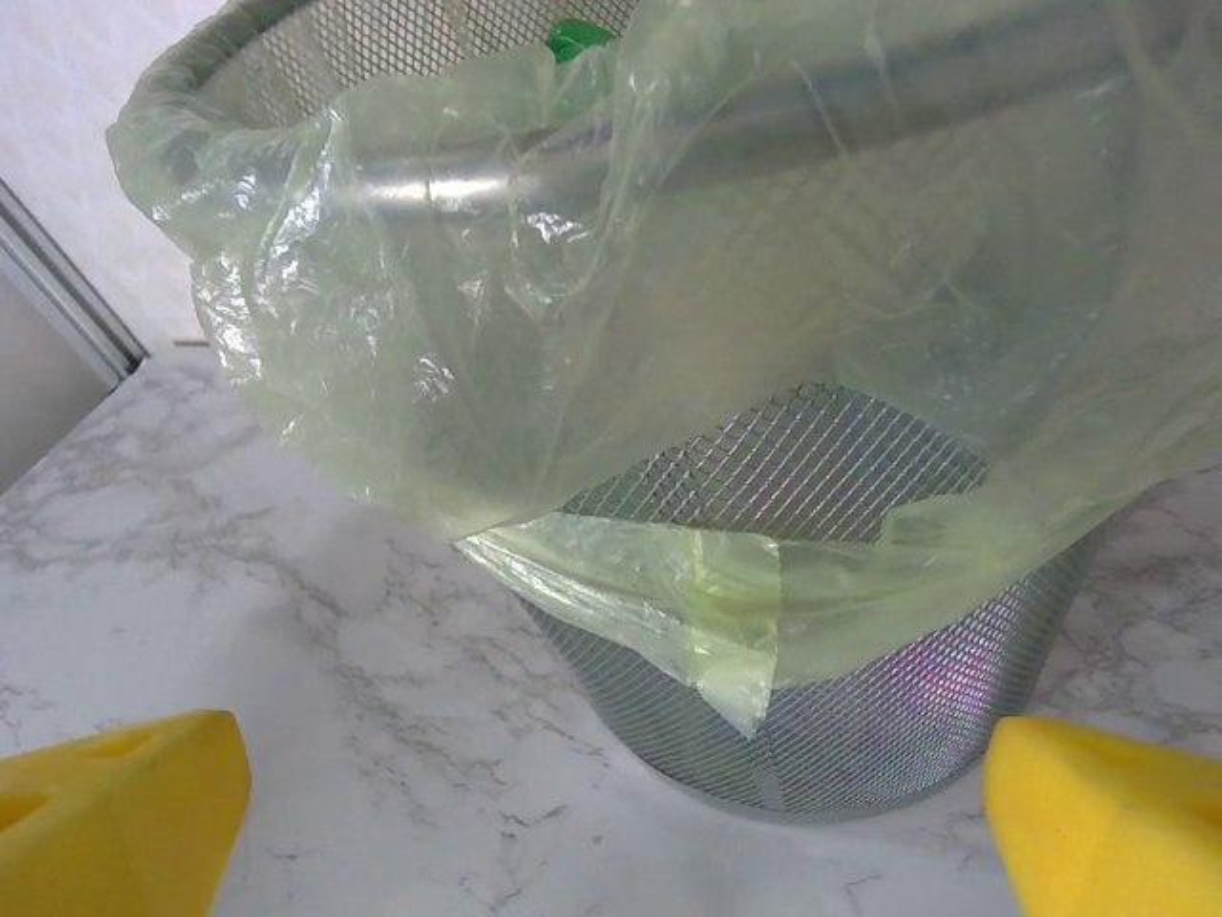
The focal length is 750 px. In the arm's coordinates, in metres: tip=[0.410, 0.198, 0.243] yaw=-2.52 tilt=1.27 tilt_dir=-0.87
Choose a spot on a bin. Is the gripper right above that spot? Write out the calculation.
Bin: at (841, 707)
Going straight down, the gripper lands: below the image
Error right in the image ~ 0.035 m
Error up in the image ~ 0.066 m
Image right, in the arm's axes = (cos(yaw), sin(yaw)) = (cos(-2.52), sin(-2.52)) = (-0.813, -0.582)
Image up, in the arm's axes = (-sin(yaw), cos(yaw)) = (0.582, -0.813)
Move = error right * image right + error up * image up = 0.035 * (-0.813, -0.582) + 0.066 * (0.582, -0.813) = (0.010, -0.074) m
Goal = tip + move = (0.410, 0.198) + (0.010, -0.074) = (0.420, 0.124) m
Distance to move = sqrt(0.010**2 + (-0.074)**2) = 0.075 m
Lined up (within 0.02 m)? 0.075 >= 0.02, so no
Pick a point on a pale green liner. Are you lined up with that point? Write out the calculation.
Pale green liner: at (575, 384)
Going straight down, the gripper lands: below the image
Error right in the image ~ 0.000 m
Error up in the image ~ 0.042 m
Image right, in the arm's axes = (cos(yaw), sin(yaw)) = (cos(-2.52), sin(-2.52)) = (-0.813, -0.582)
Image up, in the arm's axes = (-sin(yaw), cos(yaw)) = (0.582, -0.813)
Move = error right * image right + error up * image up = 0.000 * (-0.813, -0.582) + 0.042 * (0.582, -0.813) = (0.024, -0.034) m
Goal = tip + move = (0.410, 0.198) + (0.024, -0.034) = (0.434, 0.164) m
Distance to move = sqrt(0.024**2 + (-0.034)**2) = 0.042 m
Lined up (within 0.02 m)? 0.042 >= 0.02, so no
